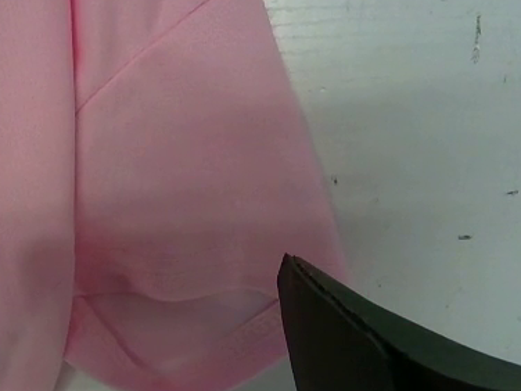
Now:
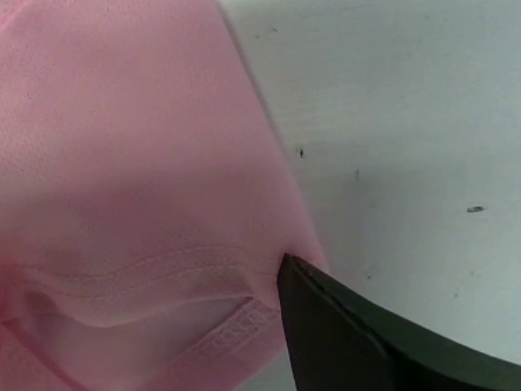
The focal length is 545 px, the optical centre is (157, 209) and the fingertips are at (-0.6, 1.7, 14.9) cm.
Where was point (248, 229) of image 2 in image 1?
[286, 235]
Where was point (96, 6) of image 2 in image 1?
[199, 56]
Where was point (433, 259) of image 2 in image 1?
[430, 275]
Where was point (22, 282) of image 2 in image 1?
[107, 263]
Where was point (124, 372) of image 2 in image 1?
[178, 349]
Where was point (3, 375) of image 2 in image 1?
[83, 337]
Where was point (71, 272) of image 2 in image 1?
[146, 256]
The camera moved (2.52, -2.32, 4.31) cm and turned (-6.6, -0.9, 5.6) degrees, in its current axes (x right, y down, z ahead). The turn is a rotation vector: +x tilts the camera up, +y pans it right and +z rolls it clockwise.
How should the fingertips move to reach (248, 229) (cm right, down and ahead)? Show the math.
In image 1: (286, 235)
Lens distortion: small
Without the rotation = (286, 235) rotated by (6.6, 0.9, -5.6) degrees = (294, 159)
Shift in y = 159 − 229 = -70 px
Pixels from centre = 159 − 209 = -50 px
Depth = (focal length × move down − pixels from centre × move ahead) / shift = (545 × (-2.32) − (-50) × 4.31) / (-70) = (-1264.4 − (-215.5)) / (-70) = -1048.9 / (-70) = 15.0 cm
Right of the camera = (x − centre x) × depth / focal length = (248 − 157) × 15.0 / 545 = 2.5 cm
Down from the camera = (y − centre y) × depth / focal length = (229 − 209) × 15.0 / 545 = 0.6 cm
From the fingertips = (right, down, depth) − fingertips = (2.5, 0.6, 15.0) − (-0.6, 1.7, 14.9) = (3.1, -1.1, 0.1) cm
Would closing now pinch that exact spot? maybe
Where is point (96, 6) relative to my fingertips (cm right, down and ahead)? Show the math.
In image 1: (199, 56)
Lens distortion: small
Without the rotation = (199, 56) rotated by (6.6, 0.9, -5.6) degrees = (191, -18)
Shift in x = 191 − 96 = 95 px
Pixels from centre = 191 − 157 = 34 px
Depth = (focal length × move right − pixels from centre × move ahead) / shift = (545 × 2.52 − 34 × 4.31) / 95 = (1373.4 − 146.54) / 95 = 1226.86 / 95 = 12.9 cm
Right of the camera = (x − centre x) × depth / focal length = (96 − 157) × 12.9 / 545 = -1.4 cm
Down from the camera = (y − centre y) × depth / focal length = (6 − 209) × 12.9 / 545 = -4.8 cm
From the fingertips = (right, down, depth) − fingertips = (-1.4, -4.8, 12.9) − (-0.6, 1.7, 14.9) = (-0.8, -6.5, -2.0) cm
Would closing now pinch that exact spot? no
